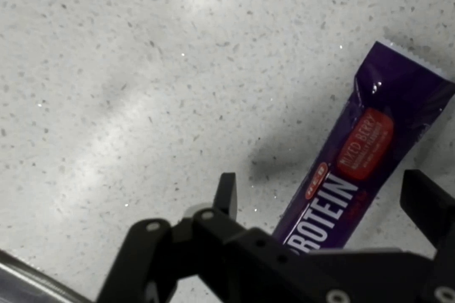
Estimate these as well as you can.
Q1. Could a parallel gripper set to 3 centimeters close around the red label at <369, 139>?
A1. Yes.

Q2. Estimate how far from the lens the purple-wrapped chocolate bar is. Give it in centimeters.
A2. 14.9 centimeters.

